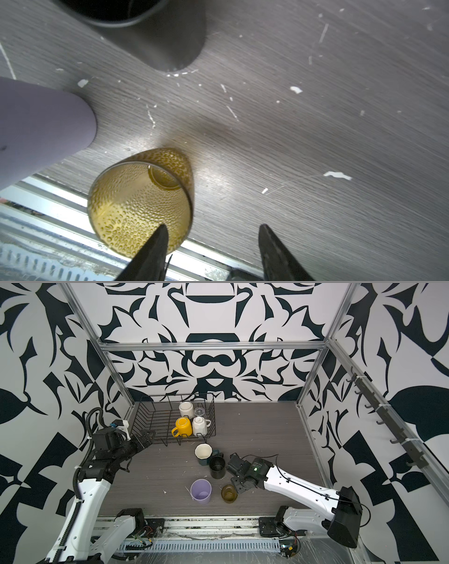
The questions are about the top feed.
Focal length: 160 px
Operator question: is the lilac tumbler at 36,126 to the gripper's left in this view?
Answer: Yes.
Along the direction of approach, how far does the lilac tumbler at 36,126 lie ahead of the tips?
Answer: 43 mm.
